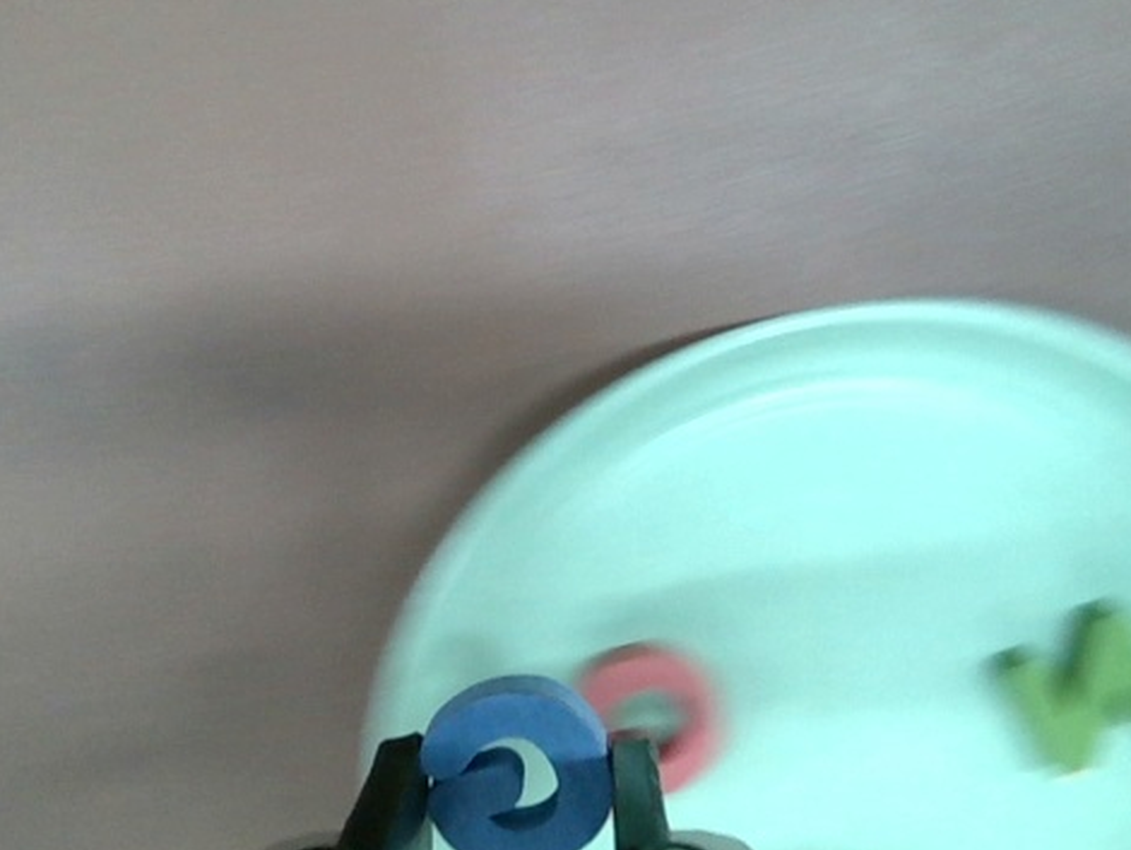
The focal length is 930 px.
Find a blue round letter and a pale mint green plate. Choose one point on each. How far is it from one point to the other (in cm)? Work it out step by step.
Blue round letter: pixel (516, 774), depth: about 14.8 cm
Pale mint green plate: pixel (884, 470), depth: about 19.2 cm
Gap across the image: about 8.7 cm
Depth gap = 19.2 - 14.8 = 4.4 cm
Total distance = sqrt(gap across the image^2 + depth gap^2) = sqrt(8.7^2 + 4.4^2) = 9.7 cm
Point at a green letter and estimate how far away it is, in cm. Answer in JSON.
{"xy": [1086, 687], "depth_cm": 19.8}
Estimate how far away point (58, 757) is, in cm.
21.1
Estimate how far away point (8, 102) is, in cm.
18.4
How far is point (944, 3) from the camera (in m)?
0.179
